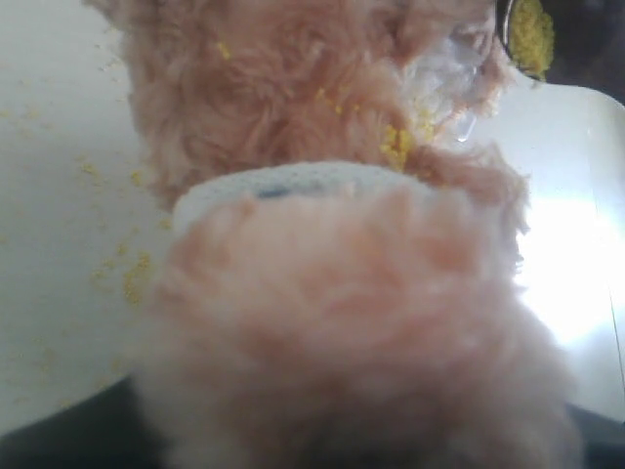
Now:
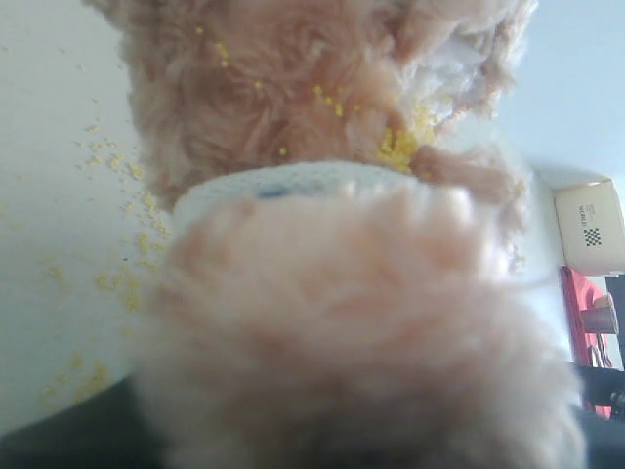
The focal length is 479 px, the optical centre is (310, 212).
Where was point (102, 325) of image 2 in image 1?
[140, 219]
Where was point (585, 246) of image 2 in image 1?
out of view
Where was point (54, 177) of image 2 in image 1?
[77, 79]
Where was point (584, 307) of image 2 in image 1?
out of view
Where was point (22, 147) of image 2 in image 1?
[43, 50]
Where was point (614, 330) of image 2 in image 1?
out of view
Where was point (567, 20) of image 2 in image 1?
out of view
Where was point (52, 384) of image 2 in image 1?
[100, 269]
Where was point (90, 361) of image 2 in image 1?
[133, 249]
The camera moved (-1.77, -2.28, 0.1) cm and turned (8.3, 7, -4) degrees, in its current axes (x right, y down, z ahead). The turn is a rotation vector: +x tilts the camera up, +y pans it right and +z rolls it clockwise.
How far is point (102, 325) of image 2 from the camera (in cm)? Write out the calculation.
Same point in image 1: (140, 219)
Lens distortion: small
Corrected for the turn = (140, 219) rotated by (-8.3, -7, 4) degrees = (66, 276)
Parallax in y = 276 - 325 = -49 px
Pixels from centre = 276 - 212 = 64 px
Depth = (focal length * move down - pixels from centre * move ahead) / parallax = (479 * (-2.28) - 64 * 0.1) / (-49) = (-1092.12 - 6.4) / (-49) = -1098.52 / (-49) = 22.4 cm
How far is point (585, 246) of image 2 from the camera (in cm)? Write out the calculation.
Same point in image 1: out of view, so can't triangulate
Estimated depth: about 124.0 cm
